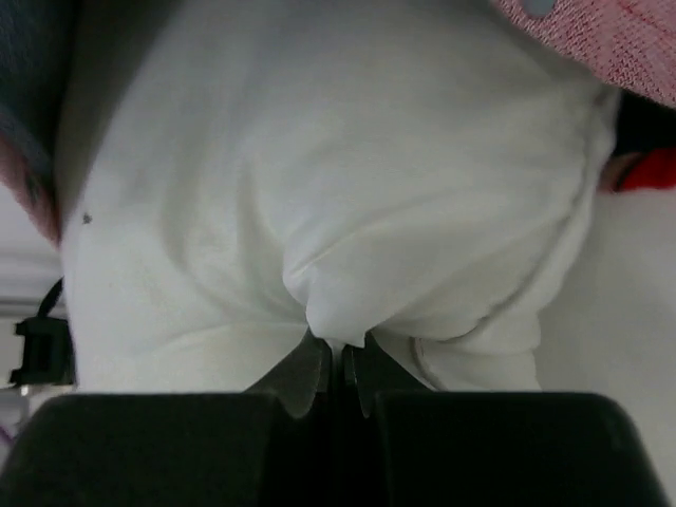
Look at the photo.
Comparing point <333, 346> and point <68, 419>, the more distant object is point <333, 346>.
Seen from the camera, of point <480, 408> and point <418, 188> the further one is point <418, 188>.
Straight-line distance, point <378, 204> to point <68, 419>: 11 cm.
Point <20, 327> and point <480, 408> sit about 50 cm from each other.
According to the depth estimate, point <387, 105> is 14 cm from the camera.
